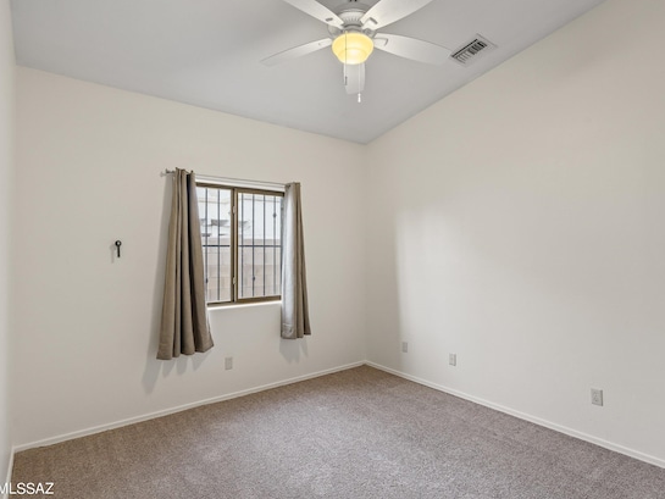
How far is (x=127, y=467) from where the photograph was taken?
2.36 metres

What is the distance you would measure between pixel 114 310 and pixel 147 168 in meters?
1.18

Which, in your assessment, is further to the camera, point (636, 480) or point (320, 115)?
point (320, 115)

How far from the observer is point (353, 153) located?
451 centimetres

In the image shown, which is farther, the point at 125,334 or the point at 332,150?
the point at 332,150

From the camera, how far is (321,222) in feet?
13.7

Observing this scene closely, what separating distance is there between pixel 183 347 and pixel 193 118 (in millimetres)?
2013

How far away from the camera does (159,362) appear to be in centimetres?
312

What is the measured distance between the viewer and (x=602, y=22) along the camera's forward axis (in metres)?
2.58

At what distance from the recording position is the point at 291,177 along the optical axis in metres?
3.95

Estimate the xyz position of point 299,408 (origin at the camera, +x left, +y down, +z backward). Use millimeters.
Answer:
(290, 1407, -3258)

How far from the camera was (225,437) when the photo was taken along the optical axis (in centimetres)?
275

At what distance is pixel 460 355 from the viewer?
348 cm

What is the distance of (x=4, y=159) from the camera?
1960 millimetres

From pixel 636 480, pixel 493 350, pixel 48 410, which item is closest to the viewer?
pixel 636 480

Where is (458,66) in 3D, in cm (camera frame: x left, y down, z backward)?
(-109, -159, -318)

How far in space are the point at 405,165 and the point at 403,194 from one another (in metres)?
0.32

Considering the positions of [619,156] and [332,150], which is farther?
[332,150]

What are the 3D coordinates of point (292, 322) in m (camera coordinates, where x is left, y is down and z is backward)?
(0.41, 0.74, -3.74)

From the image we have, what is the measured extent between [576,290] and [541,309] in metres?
0.31

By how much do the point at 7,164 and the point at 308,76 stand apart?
7.11 ft

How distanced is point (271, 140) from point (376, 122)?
118cm

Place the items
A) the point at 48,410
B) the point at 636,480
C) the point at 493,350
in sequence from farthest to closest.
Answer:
the point at 493,350
the point at 48,410
the point at 636,480
